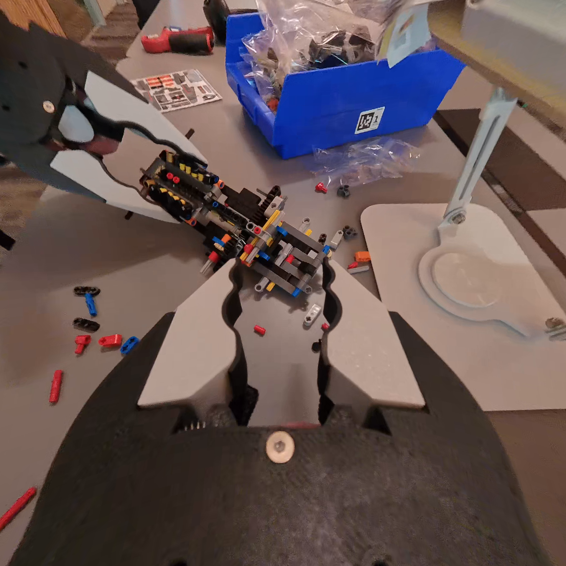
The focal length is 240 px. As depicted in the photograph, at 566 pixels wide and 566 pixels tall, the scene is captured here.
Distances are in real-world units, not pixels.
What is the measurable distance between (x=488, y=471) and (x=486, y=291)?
0.232 meters

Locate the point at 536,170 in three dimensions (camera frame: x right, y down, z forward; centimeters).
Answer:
(36.2, -16.1, 34.0)

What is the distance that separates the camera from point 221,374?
0.223ft

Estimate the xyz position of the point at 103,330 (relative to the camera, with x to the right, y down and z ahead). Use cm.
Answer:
(-16.1, 4.3, 21.3)

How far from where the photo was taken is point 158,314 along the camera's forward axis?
0.222m

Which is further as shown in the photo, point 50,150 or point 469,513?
point 50,150

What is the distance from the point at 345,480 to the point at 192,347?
2.14 inches

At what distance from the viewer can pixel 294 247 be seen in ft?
0.743

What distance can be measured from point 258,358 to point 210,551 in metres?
0.168

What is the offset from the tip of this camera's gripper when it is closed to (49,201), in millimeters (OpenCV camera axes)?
(-289, -86, 140)

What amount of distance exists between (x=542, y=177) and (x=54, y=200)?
2.123 ft

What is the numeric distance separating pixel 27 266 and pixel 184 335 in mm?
285

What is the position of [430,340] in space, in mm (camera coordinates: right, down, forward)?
(130, 50, 209)

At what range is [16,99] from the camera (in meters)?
0.162

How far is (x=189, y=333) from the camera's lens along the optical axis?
81mm

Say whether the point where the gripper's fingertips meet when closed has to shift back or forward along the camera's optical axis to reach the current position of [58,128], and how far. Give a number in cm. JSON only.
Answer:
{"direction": "forward", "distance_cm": 2.9}

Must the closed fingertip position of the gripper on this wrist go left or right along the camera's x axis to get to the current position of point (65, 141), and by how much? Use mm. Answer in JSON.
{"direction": "left", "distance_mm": 182}

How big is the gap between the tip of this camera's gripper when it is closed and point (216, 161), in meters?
0.262

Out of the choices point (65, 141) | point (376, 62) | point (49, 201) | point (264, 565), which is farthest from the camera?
point (49, 201)

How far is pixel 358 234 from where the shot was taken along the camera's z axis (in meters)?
0.275

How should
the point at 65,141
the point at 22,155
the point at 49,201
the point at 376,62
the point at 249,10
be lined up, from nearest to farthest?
the point at 22,155 → the point at 65,141 → the point at 376,62 → the point at 49,201 → the point at 249,10

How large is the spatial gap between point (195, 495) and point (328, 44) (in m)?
0.387

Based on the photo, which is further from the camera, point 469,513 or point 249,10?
point 249,10

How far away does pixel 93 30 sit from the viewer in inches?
110.98

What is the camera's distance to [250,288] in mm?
237

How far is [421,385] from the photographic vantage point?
2.59 inches
